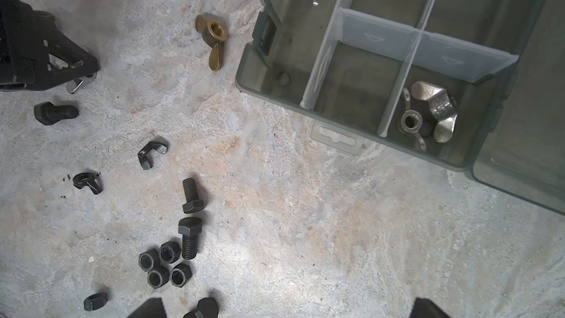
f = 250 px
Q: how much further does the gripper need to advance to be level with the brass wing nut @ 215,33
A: 0.23 m
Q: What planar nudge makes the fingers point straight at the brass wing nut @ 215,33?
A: Left by 0.07 m, up by 0.09 m
